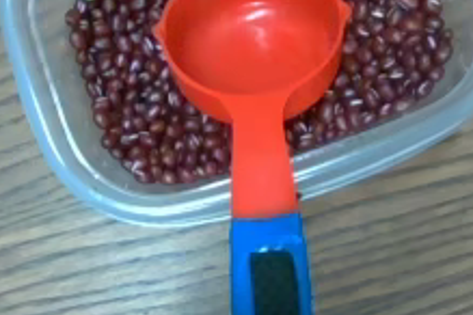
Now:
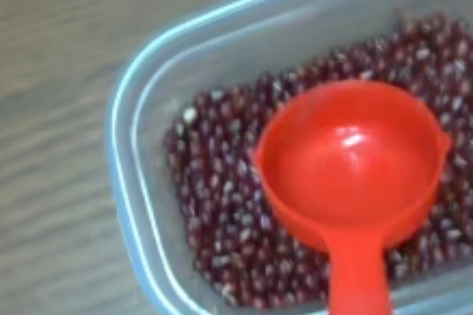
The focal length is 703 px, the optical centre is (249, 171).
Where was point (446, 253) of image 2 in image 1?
[348, 122]
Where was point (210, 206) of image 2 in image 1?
[117, 84]
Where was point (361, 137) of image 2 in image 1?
[265, 10]
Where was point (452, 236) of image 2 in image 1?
[354, 105]
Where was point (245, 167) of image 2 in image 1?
[150, 45]
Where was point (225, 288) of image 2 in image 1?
[135, 164]
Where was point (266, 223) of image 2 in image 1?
[174, 100]
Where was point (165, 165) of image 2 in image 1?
[68, 45]
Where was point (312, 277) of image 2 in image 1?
[220, 150]
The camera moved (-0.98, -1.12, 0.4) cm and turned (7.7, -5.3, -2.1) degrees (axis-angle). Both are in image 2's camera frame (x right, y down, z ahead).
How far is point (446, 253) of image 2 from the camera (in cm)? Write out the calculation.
Same point in image 1: (348, 122)
Lens distortion: small
With the camera's turn undone = (348, 122) rotated by (-7.7, 5.3, 2.1) degrees = (415, 222)
Disparity in x = 415 - 446 = -31 px
Pixels from centre = 415 - 249 = 166 px
Depth = (focal length * move right - pixels from centre * move ahead) / disparity = (703 * (-0.98) - 166 * 0.4) / (-31) = (-688.94 - 66.4) / (-31) = -755.34 / (-31) = 24.4 cm
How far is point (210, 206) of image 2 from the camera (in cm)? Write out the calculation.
Same point in image 1: (117, 84)
Lens distortion: small
With the camera's turn undone = (117, 84) rotated by (-7.7, 5.3, 2.1) degrees = (186, 176)
Disparity in y = 176 - 206 = -30 px
Pixels from centre = 176 - 171 = 5 px
Depth = (focal length * move down - pixels from centre * move ahead) / disparity = (703 * (-1.12) - 5 * 0.4) / (-30) = (-787.36 - 2) / (-30) = -789.36 / (-30) = 26.3 cm
